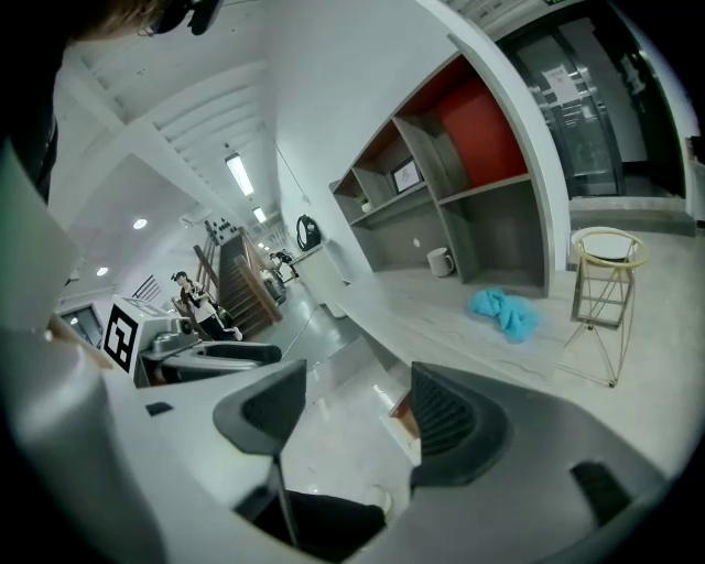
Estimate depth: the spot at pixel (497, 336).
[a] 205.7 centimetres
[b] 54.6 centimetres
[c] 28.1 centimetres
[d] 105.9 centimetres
[c] 28.1 centimetres
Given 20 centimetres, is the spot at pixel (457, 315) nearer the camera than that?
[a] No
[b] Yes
[a] No
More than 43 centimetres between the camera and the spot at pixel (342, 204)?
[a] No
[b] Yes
[b] Yes
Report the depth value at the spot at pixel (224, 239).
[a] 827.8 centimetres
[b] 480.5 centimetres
[b] 480.5 centimetres
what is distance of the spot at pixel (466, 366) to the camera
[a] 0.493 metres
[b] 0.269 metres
[b] 0.269 metres
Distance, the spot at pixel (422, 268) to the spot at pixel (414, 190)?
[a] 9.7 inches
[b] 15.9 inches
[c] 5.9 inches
[b] 15.9 inches
